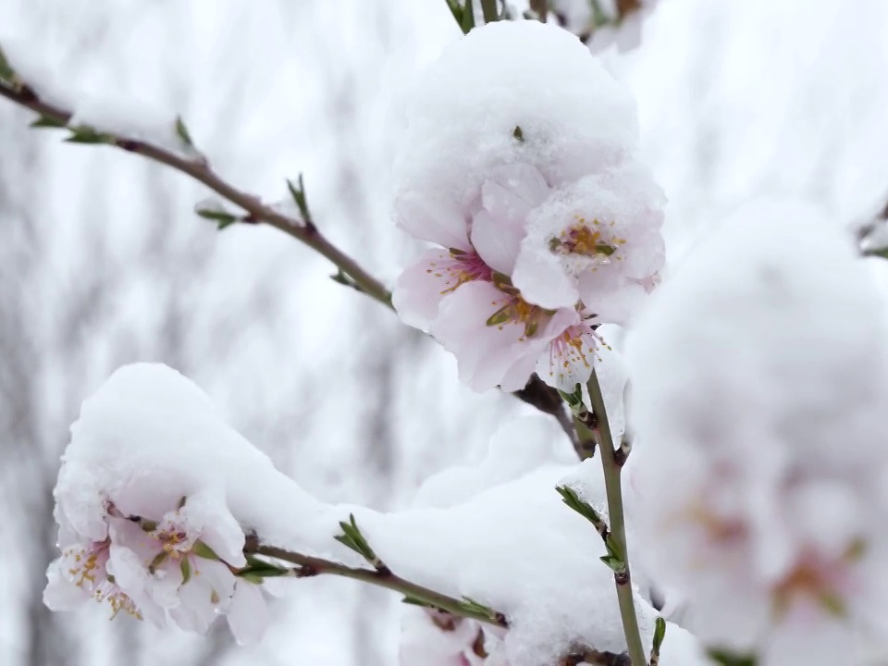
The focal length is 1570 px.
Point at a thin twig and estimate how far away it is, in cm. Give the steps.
Position in the image: (616, 517)
Edge pixels: (595, 372), (637, 661)
Span in the image = √((637 - 595)² + (661 - 372)²) = 292 px
Real span ≈ 5.4 cm
Depth = focal length · real span / span in the image = 1570 · 5.4 / 292 = 29.0 cm
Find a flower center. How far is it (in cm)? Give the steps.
Position in the image: (819, 580)
Edge pixels: (774, 605), (866, 550)
Span in the image = √((866 - 774)² + (605 - 550)²) = 107 px
Real span ≈ 1.4 cm
Depth = focal length · real span / span in the image = 1570 · 1.4 / 107 = 20.5 cm
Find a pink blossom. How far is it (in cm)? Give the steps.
Position in the image: (164, 572)
Edge pixels: (55, 561), (256, 585)
Span in the image = √((256 - 55)² + (585 - 561)²) = 202 px
Real span ≈ 4.3 cm
Depth = focal length · real span / span in the image = 1570 · 4.3 / 202 = 33.4 cm
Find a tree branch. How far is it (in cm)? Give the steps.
Position in the image: (380, 581)
Edge pixels: (248, 543), (508, 623)
Span in the image = √((508 - 248)² + (623 - 543)²) = 272 px
Real span ≈ 5.7 cm
Depth = focal length · real span / span in the image = 1570 · 5.7 / 272 = 32.9 cm
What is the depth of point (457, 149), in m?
0.28
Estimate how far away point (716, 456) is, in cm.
20.7
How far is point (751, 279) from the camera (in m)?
0.21
